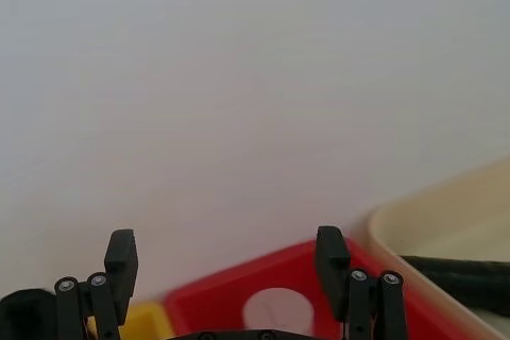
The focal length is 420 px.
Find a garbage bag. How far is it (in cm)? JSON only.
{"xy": [481, 287], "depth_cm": 38.6}
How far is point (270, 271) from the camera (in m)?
0.371
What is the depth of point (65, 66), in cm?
24.3
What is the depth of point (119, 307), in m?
0.146
